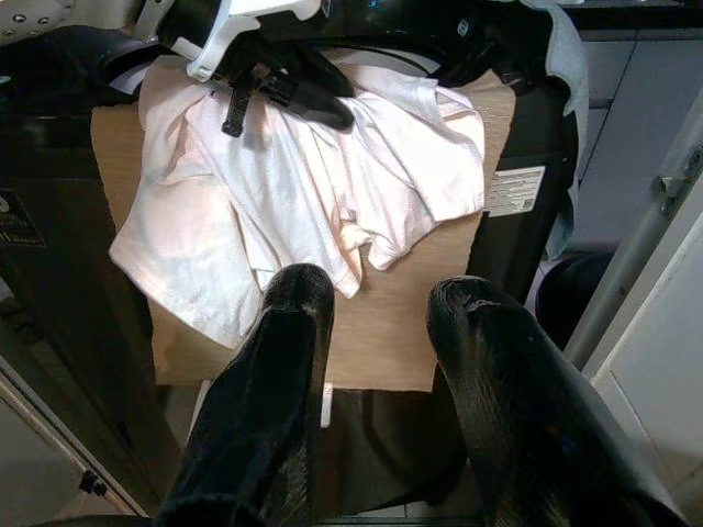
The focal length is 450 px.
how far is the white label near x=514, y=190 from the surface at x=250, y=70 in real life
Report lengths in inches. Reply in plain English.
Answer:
The direct distance between the surface at x=250, y=70 and the white label near x=514, y=190 works out to 9.6 inches.
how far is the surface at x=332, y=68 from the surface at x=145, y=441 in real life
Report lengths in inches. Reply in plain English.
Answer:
The direct distance between the surface at x=145, y=441 and the surface at x=332, y=68 works out to 26.0 inches.
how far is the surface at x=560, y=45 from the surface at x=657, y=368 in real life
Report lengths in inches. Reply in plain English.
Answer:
The direct distance between the surface at x=657, y=368 and the surface at x=560, y=45 works out to 10.9 inches.
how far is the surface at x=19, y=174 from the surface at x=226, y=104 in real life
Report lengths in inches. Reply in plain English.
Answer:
The direct distance between the surface at x=226, y=104 and the surface at x=19, y=174 works out to 8.0 inches.
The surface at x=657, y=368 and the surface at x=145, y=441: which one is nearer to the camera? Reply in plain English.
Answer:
Of the two, the surface at x=657, y=368 and the surface at x=145, y=441, the one nearest the camera is the surface at x=657, y=368.
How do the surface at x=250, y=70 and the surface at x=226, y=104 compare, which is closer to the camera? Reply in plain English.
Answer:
Between the surface at x=250, y=70 and the surface at x=226, y=104, the one more in the foreground is the surface at x=250, y=70.
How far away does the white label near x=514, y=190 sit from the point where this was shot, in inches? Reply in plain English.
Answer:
Along the camera's viewing axis, the white label near x=514, y=190 is 15.4 inches out.
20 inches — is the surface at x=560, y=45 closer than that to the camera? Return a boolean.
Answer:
True
